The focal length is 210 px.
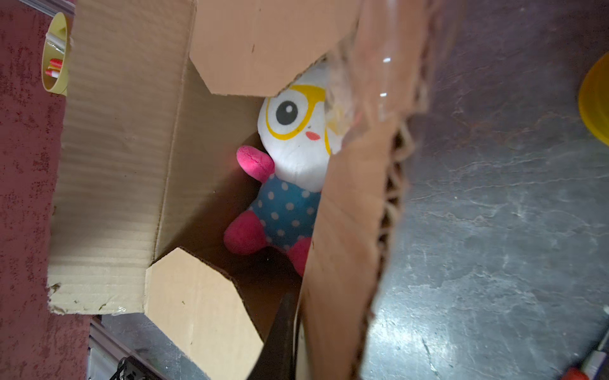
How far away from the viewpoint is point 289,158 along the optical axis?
0.620ft

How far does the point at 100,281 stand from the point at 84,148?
8.9cm

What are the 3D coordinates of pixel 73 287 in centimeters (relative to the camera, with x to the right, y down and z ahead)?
(-15.8, 6.7, 14.9)

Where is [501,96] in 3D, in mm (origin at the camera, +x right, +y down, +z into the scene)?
(185, -76, 197)

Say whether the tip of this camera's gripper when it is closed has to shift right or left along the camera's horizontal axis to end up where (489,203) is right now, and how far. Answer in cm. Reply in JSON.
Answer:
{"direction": "right", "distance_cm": 17.5}

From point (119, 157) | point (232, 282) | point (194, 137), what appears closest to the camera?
point (232, 282)

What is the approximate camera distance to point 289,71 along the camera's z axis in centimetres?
11.0

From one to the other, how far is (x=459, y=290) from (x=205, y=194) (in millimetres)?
254

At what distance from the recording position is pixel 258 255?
0.777 ft

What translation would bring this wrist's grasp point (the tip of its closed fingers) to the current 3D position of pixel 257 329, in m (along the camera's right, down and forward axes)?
(-0.021, 0.020, 0.017)

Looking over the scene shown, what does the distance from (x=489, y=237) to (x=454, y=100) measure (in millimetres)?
127

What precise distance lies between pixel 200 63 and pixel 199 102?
32 millimetres

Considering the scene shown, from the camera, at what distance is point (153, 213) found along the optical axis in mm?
165

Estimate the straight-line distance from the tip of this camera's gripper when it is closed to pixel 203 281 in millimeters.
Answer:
68

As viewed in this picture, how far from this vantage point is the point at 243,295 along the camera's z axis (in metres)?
0.126

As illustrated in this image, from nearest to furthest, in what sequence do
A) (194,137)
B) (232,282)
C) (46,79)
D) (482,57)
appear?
(232,282) → (194,137) → (482,57) → (46,79)

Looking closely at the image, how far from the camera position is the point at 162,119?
0.523 ft

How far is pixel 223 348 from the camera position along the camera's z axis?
12.2 centimetres

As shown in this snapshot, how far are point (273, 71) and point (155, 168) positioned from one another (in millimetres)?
115

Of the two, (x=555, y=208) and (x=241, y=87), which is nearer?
(x=241, y=87)

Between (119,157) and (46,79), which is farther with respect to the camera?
(46,79)

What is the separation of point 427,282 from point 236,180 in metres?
0.218

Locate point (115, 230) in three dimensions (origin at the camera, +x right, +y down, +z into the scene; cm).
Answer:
(-13.4, 3.1, 15.5)

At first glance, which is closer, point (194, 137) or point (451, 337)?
point (194, 137)

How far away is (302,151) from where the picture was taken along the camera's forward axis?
0.183 m

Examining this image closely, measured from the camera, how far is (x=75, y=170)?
141mm

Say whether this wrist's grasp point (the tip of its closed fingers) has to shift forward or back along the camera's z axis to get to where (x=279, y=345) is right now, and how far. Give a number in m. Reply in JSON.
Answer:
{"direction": "back", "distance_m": 0.027}
